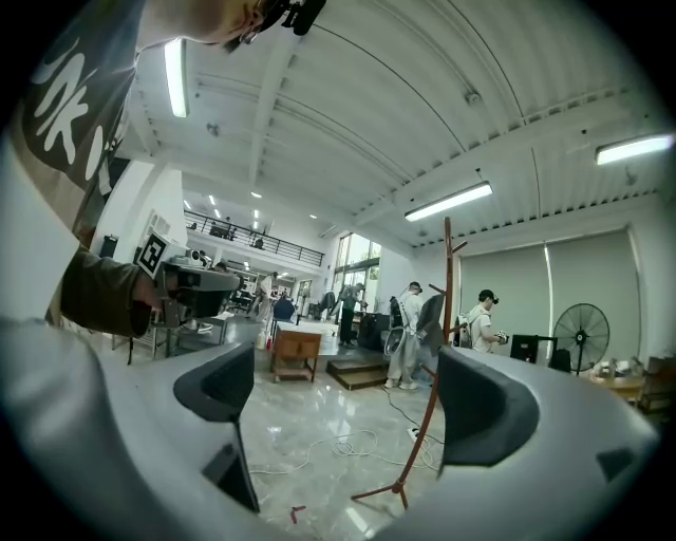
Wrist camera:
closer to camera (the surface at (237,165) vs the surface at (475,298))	The surface at (237,165)
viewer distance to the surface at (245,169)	2.09 meters
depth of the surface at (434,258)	3.46 meters
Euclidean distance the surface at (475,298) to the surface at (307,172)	3.81 meters
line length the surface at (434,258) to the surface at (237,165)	4.36 meters
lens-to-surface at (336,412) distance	1.41 meters
